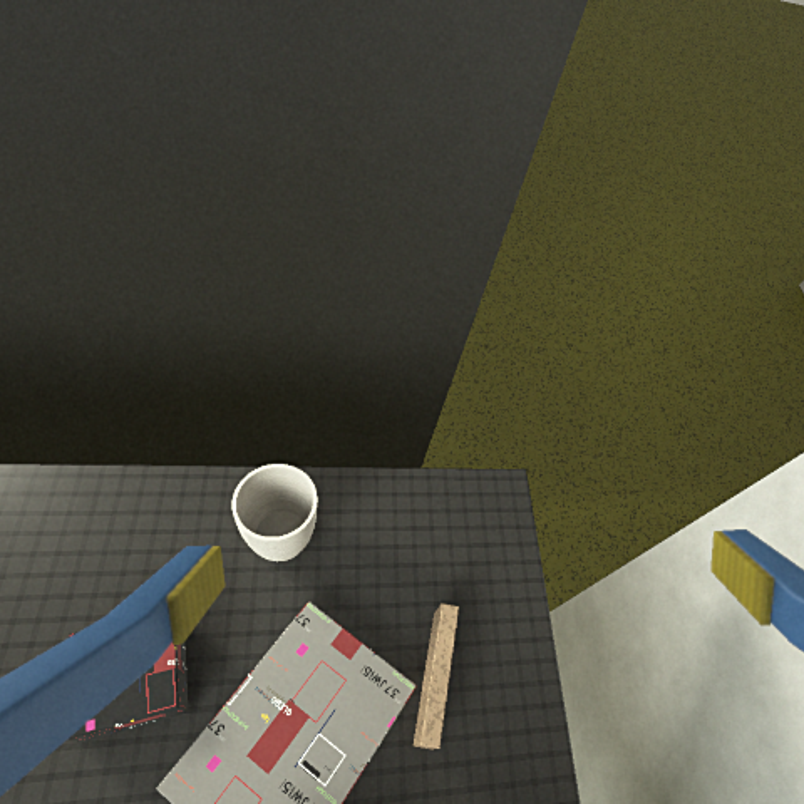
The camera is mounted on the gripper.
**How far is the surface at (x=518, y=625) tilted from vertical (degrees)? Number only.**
90

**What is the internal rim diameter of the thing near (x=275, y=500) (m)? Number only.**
0.05

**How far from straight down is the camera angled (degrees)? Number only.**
32

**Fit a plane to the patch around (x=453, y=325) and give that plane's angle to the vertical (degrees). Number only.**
0

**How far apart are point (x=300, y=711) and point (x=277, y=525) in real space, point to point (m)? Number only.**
0.14

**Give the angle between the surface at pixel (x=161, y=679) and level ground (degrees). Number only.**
0

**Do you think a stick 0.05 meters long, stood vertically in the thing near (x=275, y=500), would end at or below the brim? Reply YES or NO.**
YES

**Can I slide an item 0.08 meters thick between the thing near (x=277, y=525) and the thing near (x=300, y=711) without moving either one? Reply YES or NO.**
NO

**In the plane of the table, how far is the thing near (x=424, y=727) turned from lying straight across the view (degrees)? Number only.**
79

